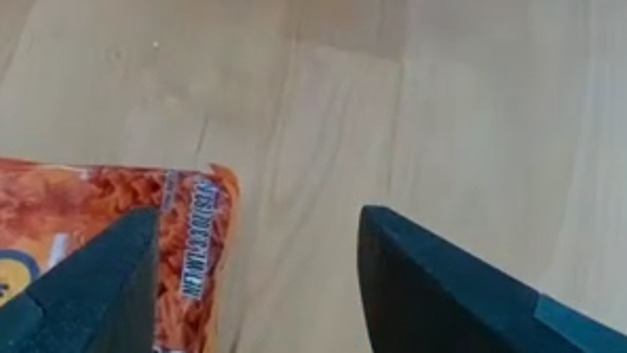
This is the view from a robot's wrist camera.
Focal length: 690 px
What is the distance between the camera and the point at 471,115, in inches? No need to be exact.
About 10 in
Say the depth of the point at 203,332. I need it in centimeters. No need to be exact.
About 18 cm
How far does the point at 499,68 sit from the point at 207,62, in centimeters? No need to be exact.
About 11 cm
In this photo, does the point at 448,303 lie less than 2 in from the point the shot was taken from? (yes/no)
No
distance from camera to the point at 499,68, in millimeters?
About 272 mm
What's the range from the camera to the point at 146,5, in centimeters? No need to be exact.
About 25 cm
